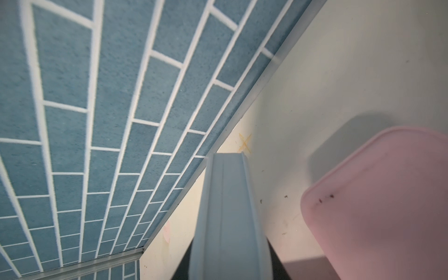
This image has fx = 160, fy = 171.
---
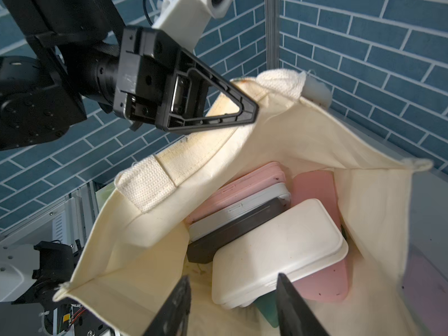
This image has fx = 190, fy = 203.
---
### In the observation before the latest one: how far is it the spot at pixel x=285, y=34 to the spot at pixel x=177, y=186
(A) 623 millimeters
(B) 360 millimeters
(B) 360 millimeters

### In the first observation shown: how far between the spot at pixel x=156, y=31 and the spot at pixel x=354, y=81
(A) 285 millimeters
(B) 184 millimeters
(B) 184 millimeters

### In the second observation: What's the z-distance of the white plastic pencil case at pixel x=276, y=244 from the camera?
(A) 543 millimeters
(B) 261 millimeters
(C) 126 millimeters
(B) 261 millimeters

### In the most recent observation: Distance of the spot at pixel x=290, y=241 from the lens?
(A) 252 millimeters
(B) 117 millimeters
(A) 252 millimeters

